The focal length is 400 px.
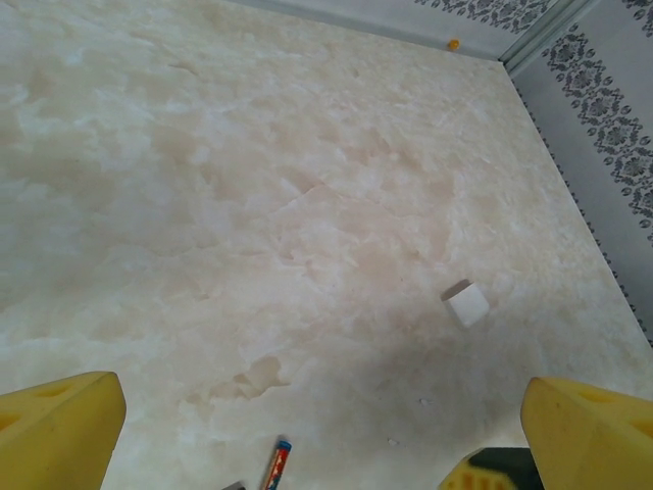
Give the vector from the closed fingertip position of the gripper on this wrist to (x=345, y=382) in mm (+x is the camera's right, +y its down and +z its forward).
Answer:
(21, 81, 250)

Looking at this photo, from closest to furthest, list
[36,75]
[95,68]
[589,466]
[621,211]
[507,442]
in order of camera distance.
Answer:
[589,466]
[36,75]
[95,68]
[507,442]
[621,211]

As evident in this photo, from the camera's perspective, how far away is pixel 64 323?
10.62 inches

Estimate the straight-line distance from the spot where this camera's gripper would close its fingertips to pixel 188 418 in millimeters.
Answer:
225

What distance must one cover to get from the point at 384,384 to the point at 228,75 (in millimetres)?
350

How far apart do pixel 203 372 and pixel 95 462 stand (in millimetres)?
221

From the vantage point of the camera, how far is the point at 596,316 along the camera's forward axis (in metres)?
0.548

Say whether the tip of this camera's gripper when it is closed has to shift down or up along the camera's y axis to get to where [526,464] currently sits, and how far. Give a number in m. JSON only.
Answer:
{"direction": "down", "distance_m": 0.087}

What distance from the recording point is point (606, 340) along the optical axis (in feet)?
1.762

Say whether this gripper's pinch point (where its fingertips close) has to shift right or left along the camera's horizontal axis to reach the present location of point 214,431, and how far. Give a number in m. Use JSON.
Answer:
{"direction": "left", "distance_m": 0.076}

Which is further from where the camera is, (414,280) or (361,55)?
(361,55)

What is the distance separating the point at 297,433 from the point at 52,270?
215mm

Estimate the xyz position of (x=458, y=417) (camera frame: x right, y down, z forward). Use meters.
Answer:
(0.133, 0.161, 0.381)

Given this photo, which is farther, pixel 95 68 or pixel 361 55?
pixel 361 55

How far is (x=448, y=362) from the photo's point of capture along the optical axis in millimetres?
402

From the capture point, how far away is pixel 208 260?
1.093ft

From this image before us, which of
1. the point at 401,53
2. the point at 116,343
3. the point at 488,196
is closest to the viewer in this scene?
the point at 116,343

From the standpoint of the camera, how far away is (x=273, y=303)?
344mm

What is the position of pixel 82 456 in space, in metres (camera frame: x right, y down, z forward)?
(-0.048, 0.042, 0.080)

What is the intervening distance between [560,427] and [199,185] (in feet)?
1.085

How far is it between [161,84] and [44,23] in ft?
0.348

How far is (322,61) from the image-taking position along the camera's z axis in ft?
1.657

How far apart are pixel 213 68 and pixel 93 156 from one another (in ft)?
0.544

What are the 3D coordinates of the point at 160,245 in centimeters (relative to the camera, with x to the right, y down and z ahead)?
(-12.7, -0.2, 32.1)

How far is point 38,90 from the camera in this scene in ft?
1.070

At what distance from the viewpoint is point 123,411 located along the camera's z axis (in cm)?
9.6

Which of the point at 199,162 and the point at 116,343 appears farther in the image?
the point at 199,162
